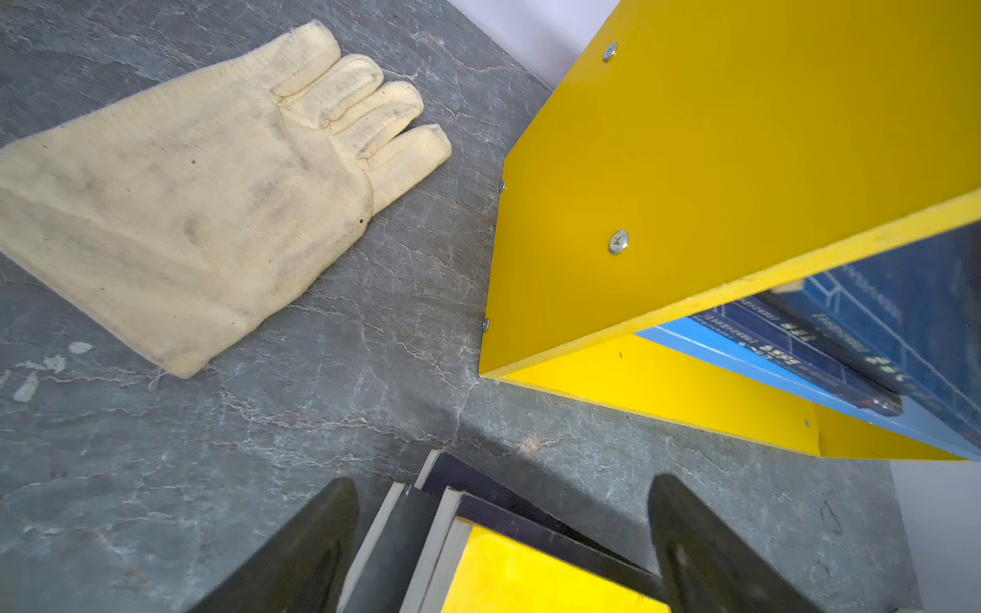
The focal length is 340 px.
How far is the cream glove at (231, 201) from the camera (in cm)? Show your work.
True size: about 14.3 cm
Edges: (148, 89), (300, 294)
Apparent size = sqrt((300 - 148)^2 + (294 - 89)^2) = 255 px
Distance = focal length * true size / apparent size = 340 * 14.3 / 255 = 19.1 cm
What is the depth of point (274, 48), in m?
0.24
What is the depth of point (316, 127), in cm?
24.2
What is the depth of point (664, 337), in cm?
15.0
